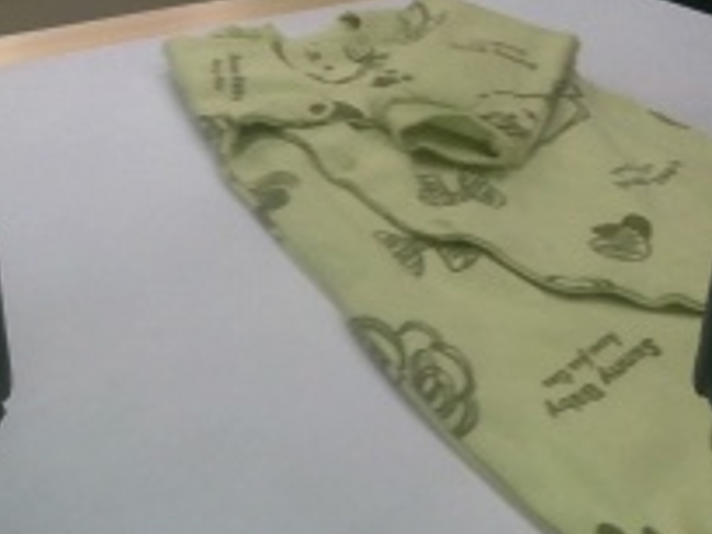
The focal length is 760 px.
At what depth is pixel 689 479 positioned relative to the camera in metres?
0.226

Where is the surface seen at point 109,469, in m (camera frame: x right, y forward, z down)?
(-0.069, 0.210, 0.056)

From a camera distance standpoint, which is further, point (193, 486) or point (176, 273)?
point (176, 273)

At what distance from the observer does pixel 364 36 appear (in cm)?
45.9

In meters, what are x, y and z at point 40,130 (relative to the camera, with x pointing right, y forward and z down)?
(-0.155, 0.354, -0.067)

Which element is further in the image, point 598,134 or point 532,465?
point 598,134

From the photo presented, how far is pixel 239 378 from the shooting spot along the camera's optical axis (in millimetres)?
242

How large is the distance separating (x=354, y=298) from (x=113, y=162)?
14.3 cm

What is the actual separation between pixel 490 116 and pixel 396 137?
0.047 meters

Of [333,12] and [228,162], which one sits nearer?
[228,162]

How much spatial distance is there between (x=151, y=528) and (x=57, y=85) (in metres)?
0.280

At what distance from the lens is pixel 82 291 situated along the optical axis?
0.873 feet

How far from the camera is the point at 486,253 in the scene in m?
0.298

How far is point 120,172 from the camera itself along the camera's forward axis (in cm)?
33.1

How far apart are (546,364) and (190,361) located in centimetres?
11.6

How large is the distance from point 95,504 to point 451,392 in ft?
0.354

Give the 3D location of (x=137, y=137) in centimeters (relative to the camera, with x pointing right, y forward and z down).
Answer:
(-10.7, 35.7, -6.3)

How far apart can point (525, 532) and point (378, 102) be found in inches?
8.80

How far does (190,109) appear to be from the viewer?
0.383 m

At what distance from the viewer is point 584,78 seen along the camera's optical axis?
0.453m

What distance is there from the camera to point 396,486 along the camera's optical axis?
0.716 feet

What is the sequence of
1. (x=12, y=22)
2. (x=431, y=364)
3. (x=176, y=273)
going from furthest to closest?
(x=12, y=22) → (x=176, y=273) → (x=431, y=364)

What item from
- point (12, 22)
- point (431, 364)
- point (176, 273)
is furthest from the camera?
point (12, 22)
